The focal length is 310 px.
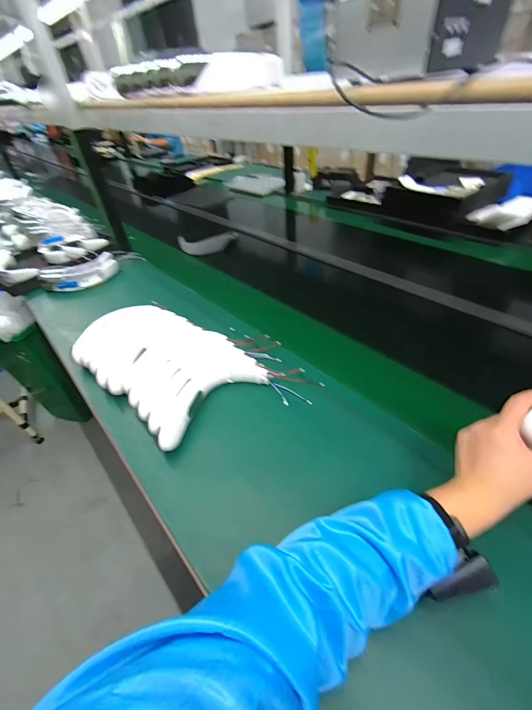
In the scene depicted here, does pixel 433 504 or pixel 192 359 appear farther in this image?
pixel 192 359

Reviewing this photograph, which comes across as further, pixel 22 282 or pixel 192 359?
pixel 22 282

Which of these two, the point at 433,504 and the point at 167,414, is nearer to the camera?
the point at 433,504

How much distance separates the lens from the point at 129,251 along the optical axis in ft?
3.893

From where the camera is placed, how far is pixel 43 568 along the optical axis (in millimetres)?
1088

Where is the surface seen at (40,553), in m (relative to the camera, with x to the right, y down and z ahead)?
(-0.804, 0.708, 1.123)

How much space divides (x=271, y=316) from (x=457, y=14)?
0.605 metres

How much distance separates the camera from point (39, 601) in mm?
1032

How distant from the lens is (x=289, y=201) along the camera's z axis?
1690mm

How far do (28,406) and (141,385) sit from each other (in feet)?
4.526

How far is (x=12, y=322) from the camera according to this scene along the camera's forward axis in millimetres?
1197

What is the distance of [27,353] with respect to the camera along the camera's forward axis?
137.9 cm

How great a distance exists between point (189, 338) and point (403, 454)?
1.607 ft

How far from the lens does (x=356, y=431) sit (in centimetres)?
56.0

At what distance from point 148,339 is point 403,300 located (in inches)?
48.86

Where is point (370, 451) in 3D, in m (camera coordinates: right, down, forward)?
(0.180, 0.167, 0.543)

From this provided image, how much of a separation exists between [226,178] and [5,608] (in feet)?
7.519

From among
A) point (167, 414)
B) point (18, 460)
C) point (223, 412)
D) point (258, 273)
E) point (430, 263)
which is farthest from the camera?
point (430, 263)

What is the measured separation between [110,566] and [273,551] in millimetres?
1149

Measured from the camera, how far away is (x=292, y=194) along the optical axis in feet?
5.452

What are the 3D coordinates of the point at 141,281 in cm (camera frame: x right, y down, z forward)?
(-43.5, -25.8, 109.7)

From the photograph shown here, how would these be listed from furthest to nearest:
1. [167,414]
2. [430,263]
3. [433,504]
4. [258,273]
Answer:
[430,263]
[258,273]
[167,414]
[433,504]

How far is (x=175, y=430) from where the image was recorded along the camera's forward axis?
537 millimetres
